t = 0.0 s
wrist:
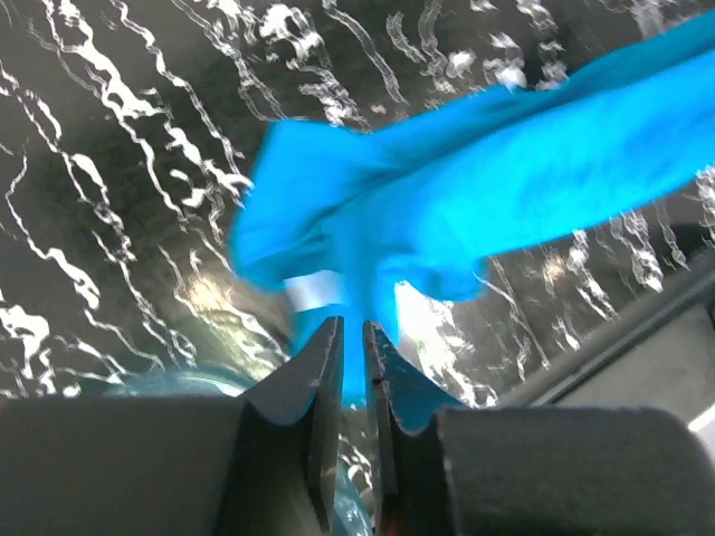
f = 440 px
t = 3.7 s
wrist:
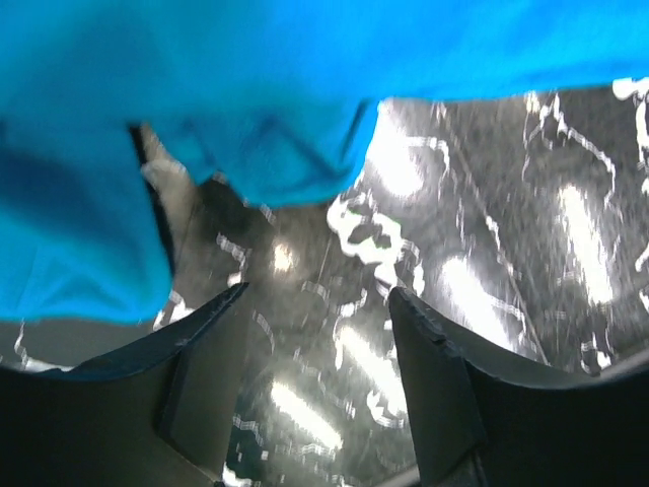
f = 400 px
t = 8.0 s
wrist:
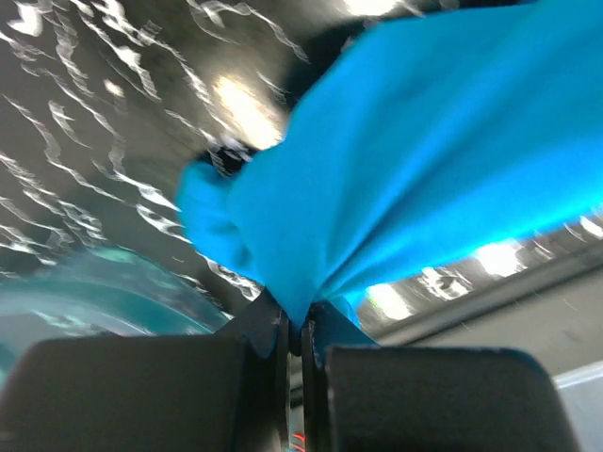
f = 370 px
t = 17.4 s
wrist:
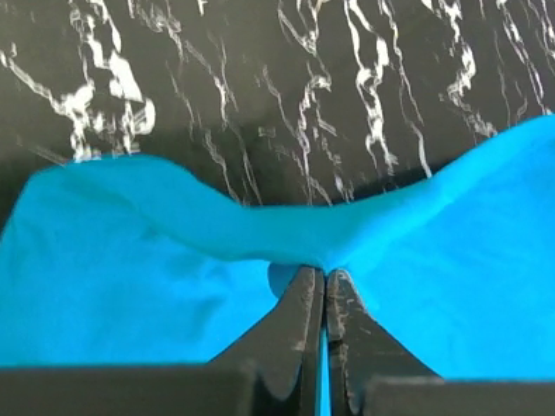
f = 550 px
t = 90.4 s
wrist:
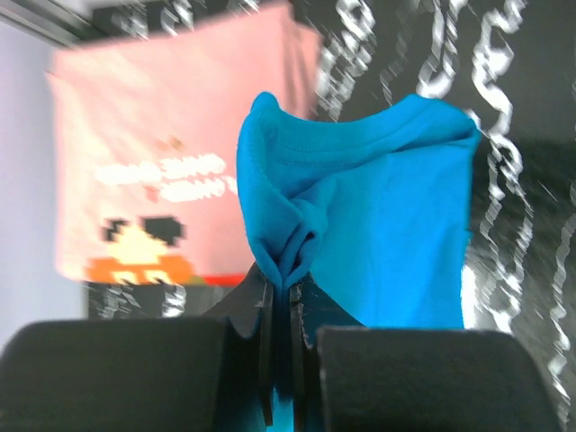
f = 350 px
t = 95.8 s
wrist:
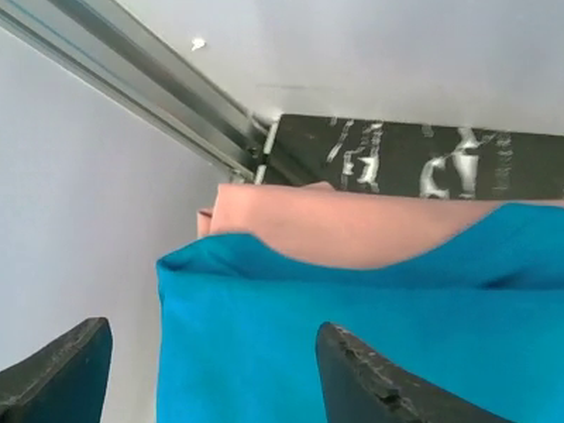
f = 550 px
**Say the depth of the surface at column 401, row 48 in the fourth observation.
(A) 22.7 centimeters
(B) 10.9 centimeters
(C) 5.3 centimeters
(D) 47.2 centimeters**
D

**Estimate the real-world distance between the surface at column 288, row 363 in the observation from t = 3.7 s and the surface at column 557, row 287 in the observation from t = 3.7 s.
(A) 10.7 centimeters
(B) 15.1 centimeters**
B

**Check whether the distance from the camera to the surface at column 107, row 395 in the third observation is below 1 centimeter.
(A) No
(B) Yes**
A

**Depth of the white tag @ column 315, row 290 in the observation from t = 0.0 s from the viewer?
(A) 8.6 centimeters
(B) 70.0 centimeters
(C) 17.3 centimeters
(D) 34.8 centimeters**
D

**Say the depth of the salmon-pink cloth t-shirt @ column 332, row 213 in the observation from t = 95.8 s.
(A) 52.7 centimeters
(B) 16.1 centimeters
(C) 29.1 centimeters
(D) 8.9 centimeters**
C

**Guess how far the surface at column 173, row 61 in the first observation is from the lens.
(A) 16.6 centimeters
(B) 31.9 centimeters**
B

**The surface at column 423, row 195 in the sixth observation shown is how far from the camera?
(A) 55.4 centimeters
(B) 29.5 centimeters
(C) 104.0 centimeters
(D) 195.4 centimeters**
B

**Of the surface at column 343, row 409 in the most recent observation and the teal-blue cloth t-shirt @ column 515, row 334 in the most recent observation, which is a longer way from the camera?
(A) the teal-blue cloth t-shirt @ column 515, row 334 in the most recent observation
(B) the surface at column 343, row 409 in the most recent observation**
A

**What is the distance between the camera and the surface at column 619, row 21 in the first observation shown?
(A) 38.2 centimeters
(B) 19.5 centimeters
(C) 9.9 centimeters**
A

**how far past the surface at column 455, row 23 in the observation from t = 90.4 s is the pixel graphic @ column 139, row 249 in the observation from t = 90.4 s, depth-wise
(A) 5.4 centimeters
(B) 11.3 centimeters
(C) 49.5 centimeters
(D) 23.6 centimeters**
A

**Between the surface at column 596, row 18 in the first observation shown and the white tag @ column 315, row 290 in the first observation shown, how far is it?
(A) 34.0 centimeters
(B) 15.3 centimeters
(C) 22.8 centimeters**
A

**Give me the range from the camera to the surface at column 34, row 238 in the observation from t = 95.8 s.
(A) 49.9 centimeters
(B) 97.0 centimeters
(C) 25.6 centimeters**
C

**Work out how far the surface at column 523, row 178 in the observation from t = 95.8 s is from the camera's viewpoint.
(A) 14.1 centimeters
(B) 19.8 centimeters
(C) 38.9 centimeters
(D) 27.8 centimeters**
D

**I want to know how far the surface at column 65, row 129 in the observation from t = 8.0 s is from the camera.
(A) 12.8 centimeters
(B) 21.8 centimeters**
B

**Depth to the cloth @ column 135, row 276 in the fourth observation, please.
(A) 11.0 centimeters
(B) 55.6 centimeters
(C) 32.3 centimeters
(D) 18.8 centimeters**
C

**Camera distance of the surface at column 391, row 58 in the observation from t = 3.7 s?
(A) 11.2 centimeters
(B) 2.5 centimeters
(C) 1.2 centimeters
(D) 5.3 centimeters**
A

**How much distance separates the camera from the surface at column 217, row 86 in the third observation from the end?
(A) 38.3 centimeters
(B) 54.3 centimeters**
A

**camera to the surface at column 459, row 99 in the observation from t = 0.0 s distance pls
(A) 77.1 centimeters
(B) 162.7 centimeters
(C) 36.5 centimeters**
C

